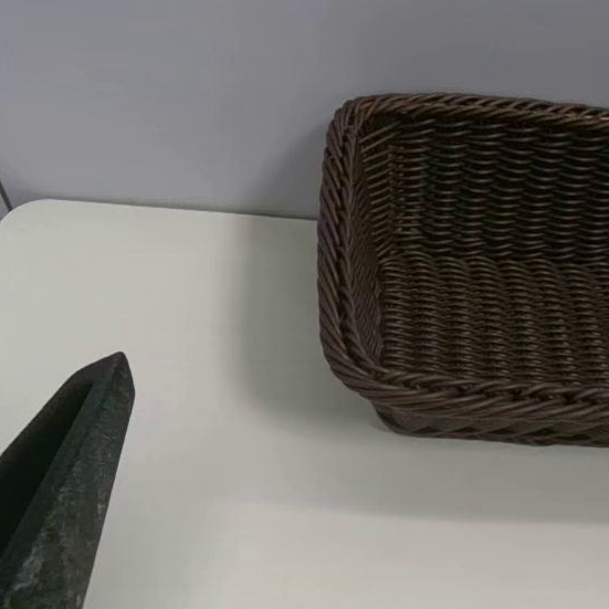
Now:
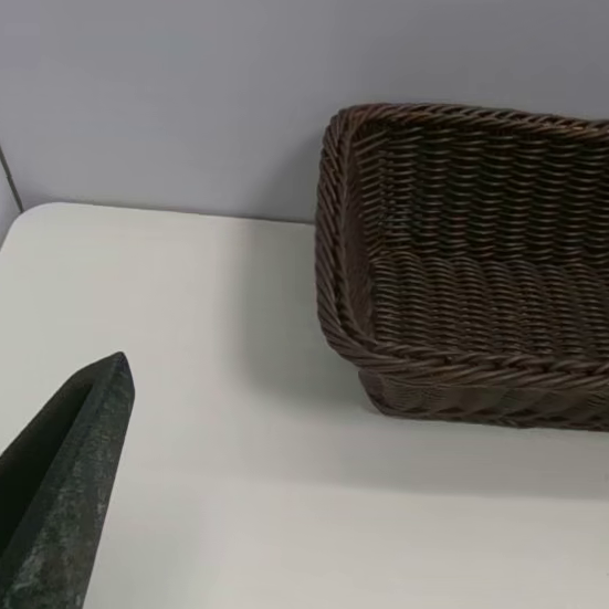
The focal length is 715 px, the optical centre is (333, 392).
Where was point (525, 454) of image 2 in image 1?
[544, 475]
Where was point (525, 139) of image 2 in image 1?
[547, 132]
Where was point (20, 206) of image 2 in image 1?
[8, 203]
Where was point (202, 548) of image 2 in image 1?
[201, 582]
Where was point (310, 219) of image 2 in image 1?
[314, 218]
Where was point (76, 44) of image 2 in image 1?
[57, 33]
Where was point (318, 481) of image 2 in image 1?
[324, 507]
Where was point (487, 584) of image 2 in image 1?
out of view
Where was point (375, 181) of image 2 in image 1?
[383, 178]
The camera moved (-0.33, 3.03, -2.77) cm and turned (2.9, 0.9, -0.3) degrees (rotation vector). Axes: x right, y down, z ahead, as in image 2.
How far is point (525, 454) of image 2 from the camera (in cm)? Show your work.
In image 1: (544, 475)
Lens distortion: small
With the camera's turn undone = (544, 475) rotated by (-2.9, -0.9, 0.3) degrees = (533, 513)
Disparity in y = 513 - 454 = 59 px
Pixels from centre = 513 - 392 = 121 px
Depth = (focal length * move down - pixels from centre * move ahead) / disparity = (715 * 3.03 - 121 * (-2.77)) / 59 = (2166.45 - (-335.17)) / 59 = 2501.62 / 59 = 42.4 cm
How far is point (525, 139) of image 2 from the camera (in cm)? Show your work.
In image 1: (547, 132)
Lens distortion: small
With the camera's turn undone = (547, 132) rotated by (-2.9, -0.9, 0.3) degrees = (533, 174)
Disparity in y = 174 - 139 = 35 px
Pixels from centre = 174 - 392 = -218 px
Depth = (focal length * move down - pixels from centre * move ahead) / disparity = (715 * 3.03 - (-218) * (-2.77)) / 35 = (2166.45 - 603.86) / 35 = 1562.59 / 35 = 44.6 cm
